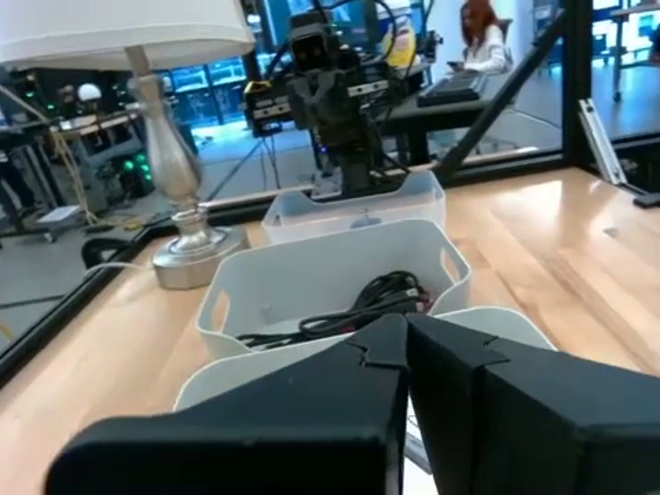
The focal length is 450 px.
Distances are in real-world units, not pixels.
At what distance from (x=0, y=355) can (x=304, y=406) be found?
1.757 feet

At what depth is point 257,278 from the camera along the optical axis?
42.2cm

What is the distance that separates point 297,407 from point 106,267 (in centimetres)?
66.4

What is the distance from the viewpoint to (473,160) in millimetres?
789

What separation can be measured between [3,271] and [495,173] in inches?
149.83

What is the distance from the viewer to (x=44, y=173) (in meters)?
3.972

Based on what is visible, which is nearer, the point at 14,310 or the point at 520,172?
the point at 520,172

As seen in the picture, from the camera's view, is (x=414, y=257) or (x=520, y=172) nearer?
(x=414, y=257)

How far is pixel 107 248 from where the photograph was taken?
718 mm

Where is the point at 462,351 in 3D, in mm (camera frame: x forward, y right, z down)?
(73, 22, 17)

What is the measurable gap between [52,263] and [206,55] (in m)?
3.409

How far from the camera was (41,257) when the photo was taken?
3.551 metres

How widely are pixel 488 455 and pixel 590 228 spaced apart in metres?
0.520

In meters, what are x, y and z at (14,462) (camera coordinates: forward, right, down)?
(0.346, -0.237, 0.162)

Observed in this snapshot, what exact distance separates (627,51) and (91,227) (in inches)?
180.63

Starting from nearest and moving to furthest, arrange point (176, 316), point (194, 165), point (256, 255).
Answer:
point (256, 255), point (176, 316), point (194, 165)

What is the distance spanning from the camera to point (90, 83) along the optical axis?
13.294ft

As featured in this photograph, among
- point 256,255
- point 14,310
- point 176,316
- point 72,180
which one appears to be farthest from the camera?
point 72,180

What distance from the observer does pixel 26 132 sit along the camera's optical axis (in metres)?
3.778

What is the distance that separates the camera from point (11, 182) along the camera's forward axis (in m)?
3.897

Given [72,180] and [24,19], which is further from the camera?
[72,180]

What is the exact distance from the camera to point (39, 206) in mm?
4041

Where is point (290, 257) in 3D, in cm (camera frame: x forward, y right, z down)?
(42.4, -3.6, 1.0)
